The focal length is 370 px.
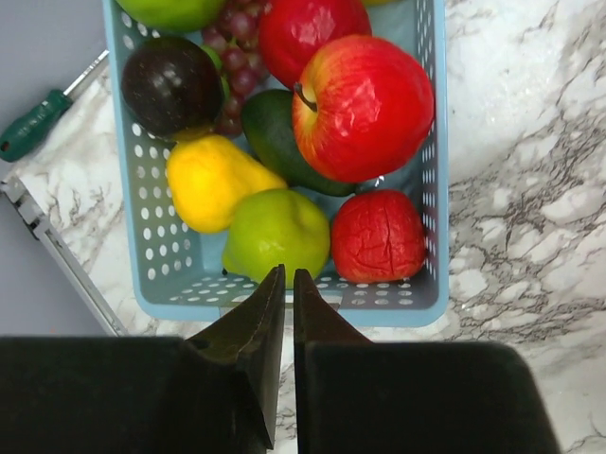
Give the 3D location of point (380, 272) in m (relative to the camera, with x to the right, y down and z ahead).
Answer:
(0.048, 0.027, 0.240)

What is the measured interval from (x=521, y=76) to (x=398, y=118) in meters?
0.145

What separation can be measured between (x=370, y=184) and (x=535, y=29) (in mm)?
156

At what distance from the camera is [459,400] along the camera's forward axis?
30 millimetres

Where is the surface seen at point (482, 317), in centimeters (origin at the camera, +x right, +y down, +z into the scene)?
(13.9, 6.7, 28.9)

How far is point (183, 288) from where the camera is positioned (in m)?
0.292

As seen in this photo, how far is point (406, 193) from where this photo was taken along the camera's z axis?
28.3 cm

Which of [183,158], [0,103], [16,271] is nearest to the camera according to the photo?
[183,158]

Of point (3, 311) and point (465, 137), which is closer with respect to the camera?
point (465, 137)

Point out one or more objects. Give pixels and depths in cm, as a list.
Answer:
- dark plum (173, 84): 22.6 cm
- light-blue basket (432, 190): 22.4 cm
- green fruit (276, 231): 23.9 cm
- green-handled screwdriver (34, 128): 34.6 cm
- red apple (365, 104): 18.0 cm

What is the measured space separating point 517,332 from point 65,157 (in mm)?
435

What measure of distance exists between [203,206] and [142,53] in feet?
0.335

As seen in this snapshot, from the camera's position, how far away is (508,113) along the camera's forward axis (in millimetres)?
267

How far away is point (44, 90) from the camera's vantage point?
0.340 m

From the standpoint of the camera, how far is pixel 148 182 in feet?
0.888

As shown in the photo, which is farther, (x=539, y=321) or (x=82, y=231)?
(x=82, y=231)

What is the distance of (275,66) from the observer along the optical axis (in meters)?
0.240

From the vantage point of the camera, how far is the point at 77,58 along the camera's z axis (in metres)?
0.333
